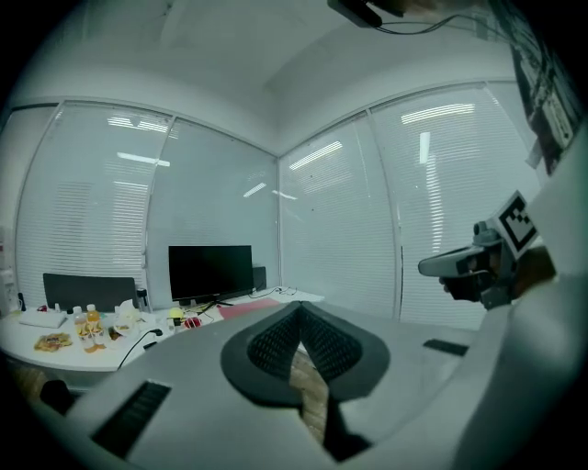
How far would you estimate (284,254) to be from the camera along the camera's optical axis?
150.9 cm

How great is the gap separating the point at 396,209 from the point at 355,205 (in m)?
0.30

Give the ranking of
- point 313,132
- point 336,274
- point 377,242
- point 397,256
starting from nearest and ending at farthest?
point 397,256 → point 377,242 → point 336,274 → point 313,132

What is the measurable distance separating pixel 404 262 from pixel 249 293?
4.232 feet

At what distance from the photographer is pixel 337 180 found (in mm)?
1114

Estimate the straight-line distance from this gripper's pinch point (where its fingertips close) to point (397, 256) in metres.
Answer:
0.97

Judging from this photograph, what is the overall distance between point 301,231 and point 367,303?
2.779ft

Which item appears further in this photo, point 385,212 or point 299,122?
point 299,122

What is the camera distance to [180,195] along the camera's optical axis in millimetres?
886

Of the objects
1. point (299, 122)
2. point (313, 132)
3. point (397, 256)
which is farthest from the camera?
point (299, 122)

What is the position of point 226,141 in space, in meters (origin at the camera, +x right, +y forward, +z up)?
(-0.690, 1.160, 0.932)

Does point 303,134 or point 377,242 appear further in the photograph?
point 303,134

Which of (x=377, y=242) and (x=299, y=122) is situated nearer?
(x=377, y=242)

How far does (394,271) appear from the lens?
80.8 centimetres

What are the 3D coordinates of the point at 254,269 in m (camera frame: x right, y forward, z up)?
(-0.386, 1.279, -0.335)

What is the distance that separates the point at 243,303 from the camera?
1.01m

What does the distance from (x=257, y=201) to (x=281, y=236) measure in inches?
18.17

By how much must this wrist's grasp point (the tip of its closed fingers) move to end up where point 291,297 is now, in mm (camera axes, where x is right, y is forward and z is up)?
(-40, 1040, -501)

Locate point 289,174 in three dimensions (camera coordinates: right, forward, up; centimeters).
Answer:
(-6.2, 149.4, 67.5)

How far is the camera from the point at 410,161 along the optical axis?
2.406ft

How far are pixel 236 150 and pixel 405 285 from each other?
6.117 ft

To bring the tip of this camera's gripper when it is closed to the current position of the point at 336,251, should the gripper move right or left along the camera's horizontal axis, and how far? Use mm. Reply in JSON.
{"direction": "right", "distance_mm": 330}

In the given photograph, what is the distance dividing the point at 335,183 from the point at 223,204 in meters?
1.00

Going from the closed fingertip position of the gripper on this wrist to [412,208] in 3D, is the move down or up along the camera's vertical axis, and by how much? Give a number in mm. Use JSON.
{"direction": "up", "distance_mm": 222}

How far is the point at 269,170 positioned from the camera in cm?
153.1

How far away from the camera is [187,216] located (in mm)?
925

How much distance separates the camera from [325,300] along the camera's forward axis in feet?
3.76
